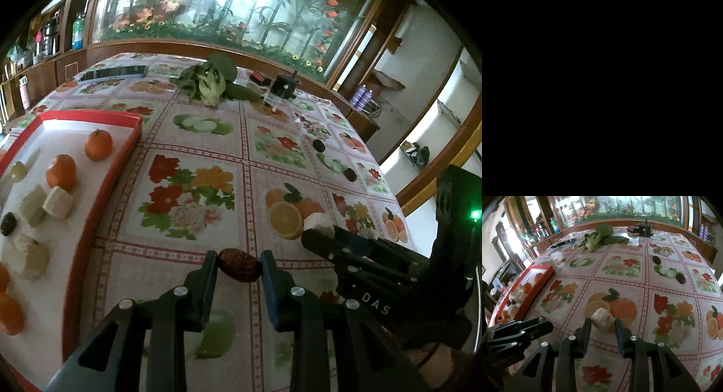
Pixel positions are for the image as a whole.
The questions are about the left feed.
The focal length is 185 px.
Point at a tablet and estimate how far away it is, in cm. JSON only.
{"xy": [113, 74], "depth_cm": 25.3}
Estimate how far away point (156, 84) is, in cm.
28.0
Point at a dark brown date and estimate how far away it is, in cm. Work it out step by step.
Location: (241, 269)
Edge pixels: (232, 278), (245, 251)
Apparent size = √((245 − 232)² + (278 − 251)²) = 30 px
Physical size ≈ 1.9 cm
Distance from the camera = focal length × physical size ÷ apparent size = 185 × 1.9 ÷ 30 = 11.7 cm
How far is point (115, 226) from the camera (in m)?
0.13
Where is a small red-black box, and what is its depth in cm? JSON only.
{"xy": [259, 78], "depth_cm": 41.6}
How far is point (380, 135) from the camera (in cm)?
117.5
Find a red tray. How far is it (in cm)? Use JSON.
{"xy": [123, 157], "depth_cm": 14.4}
